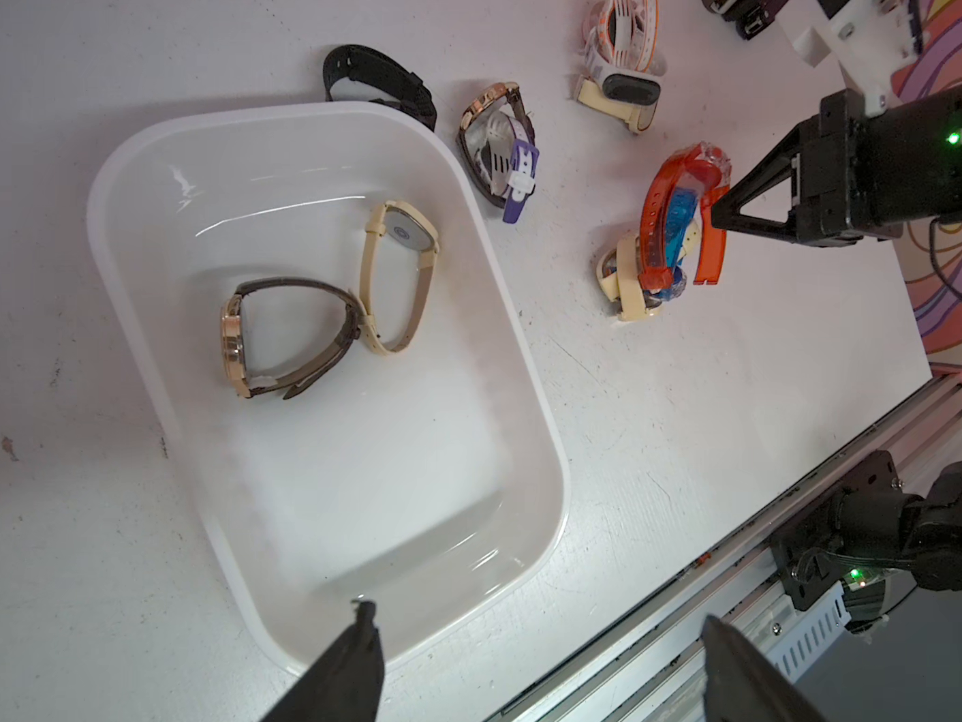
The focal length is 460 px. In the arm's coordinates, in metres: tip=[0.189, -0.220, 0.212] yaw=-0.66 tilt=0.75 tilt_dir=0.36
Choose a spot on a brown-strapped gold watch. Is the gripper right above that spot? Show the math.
Brown-strapped gold watch: pixel (284, 337)
Where the gripper would land: (391, 533)
Gap right in the picture ≈ -0.062 m
Gap up in the picture ≈ 0.105 m
Picture right, in the arm's axes = (cos(yaw), sin(yaw)) = (cos(-0.66), sin(-0.66)) = (0.790, -0.613)
Picture up, in the arm's axes = (-sin(yaw), cos(yaw)) = (0.613, 0.790)
Move = gap right · picture right + gap up · picture up = -0.062 · (0.790, -0.613) + 0.105 · (0.613, 0.790) = (0.015, 0.121) m
Goal = tip + move = (0.189, -0.220) + (0.015, 0.121) = (0.204, -0.099) m
Distance to move = √(0.015² + 0.121²) = 0.122 m
Lined up (within 0.02 m)? 0.122 ≥ 0.02, so no
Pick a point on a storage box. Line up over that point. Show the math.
Storage box: pixel (376, 472)
Where the gripper would land: (391, 533)
Gap right in the picture ≈ -0.010 m
Gap up in the picture ≈ 0.034 m
Picture right, in the arm's axes = (cos(yaw), sin(yaw)) = (cos(-0.66), sin(-0.66)) = (0.790, -0.613)
Picture up, in the arm's axes = (-sin(yaw), cos(yaw)) = (0.613, 0.790)
Move = gap right · picture right + gap up · picture up = -0.010 · (0.790, -0.613) + 0.034 · (0.613, 0.790) = (0.013, 0.033) m
Goal = tip + move = (0.189, -0.220) + (0.013, 0.033) = (0.202, -0.187) m
Distance to move = √(0.013² + 0.033²) = 0.035 m
Already lined up (within 0.02 m)? 0.035 ≥ 0.02, so no
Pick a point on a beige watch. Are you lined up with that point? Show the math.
Beige watch: pixel (402, 271)
Where the gripper would land: (391, 533)
Gap right in the picture ≈ 0.001 m
Gap up in the picture ≈ 0.152 m
Picture right, in the arm's axes = (cos(yaw), sin(yaw)) = (cos(-0.66), sin(-0.66)) = (0.790, -0.613)
Picture up, in the arm's axes = (-sin(yaw), cos(yaw)) = (0.613, 0.790)
Move = gap right · picture right + gap up · picture up = 0.001 · (0.790, -0.613) + 0.152 · (0.613, 0.790) = (0.094, 0.119) m
Goal = tip + move = (0.189, -0.220) + (0.094, 0.119) = (0.283, -0.101) m
Distance to move = √(0.094² + 0.119²) = 0.152 m
Lined up (within 0.02 m)? 0.152 ≥ 0.02, so no
